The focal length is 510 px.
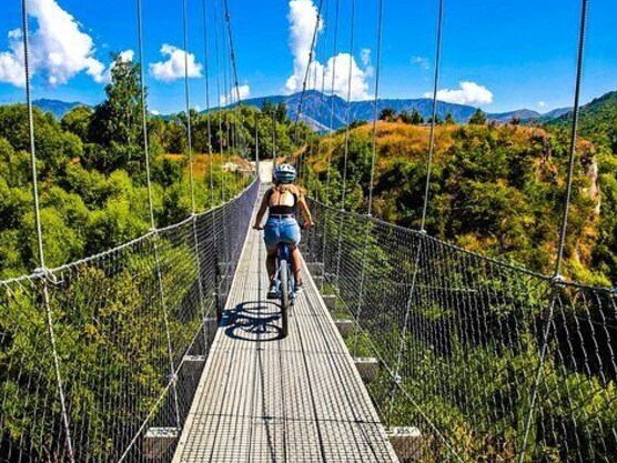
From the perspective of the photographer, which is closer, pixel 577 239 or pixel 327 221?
pixel 327 221

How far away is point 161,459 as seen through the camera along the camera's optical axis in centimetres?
215

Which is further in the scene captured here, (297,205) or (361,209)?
(361,209)

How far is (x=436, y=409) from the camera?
2887 millimetres

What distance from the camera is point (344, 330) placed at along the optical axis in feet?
12.6

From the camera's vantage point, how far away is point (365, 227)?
4.00m

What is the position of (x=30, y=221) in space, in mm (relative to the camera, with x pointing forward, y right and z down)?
(19499, -10882, -395)

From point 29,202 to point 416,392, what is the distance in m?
21.6

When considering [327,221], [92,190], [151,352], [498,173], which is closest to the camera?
[151,352]

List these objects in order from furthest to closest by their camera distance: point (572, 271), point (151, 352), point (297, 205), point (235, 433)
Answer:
point (572, 271), point (297, 205), point (151, 352), point (235, 433)

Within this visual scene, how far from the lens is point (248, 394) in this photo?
2785 millimetres

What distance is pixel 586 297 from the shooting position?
57.8 inches

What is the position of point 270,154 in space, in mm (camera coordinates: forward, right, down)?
(51372, -3929, -7823)

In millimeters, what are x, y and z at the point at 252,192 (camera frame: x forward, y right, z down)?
(12780, -1425, -989)

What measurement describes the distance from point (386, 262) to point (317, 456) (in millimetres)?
1537

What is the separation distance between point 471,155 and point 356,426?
1843 centimetres

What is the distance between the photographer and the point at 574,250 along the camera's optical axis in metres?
19.6

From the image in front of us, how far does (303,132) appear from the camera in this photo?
5215cm

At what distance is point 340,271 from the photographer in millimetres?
4920

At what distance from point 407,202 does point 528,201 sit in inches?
173

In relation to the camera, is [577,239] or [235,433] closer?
[235,433]

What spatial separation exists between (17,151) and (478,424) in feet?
109

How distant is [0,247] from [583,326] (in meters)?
19.4
